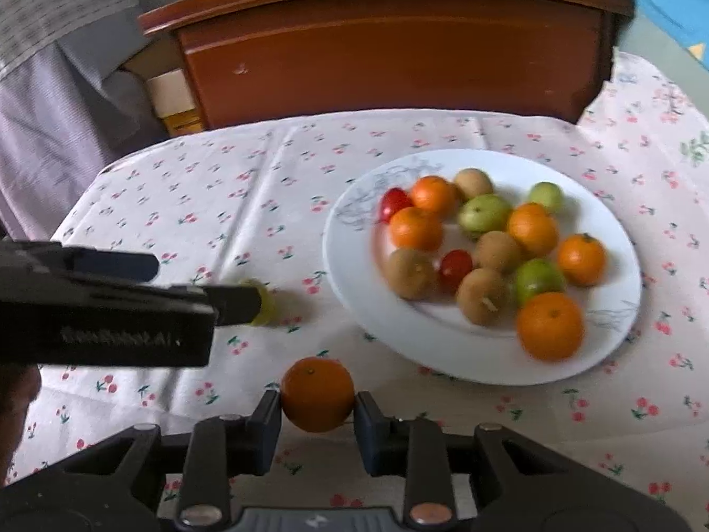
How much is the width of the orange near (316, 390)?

2.5 centimetres

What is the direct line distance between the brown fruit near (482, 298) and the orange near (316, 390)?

10.2 centimetres

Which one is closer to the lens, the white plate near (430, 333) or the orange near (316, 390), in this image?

The orange

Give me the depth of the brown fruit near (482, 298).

17.9 centimetres

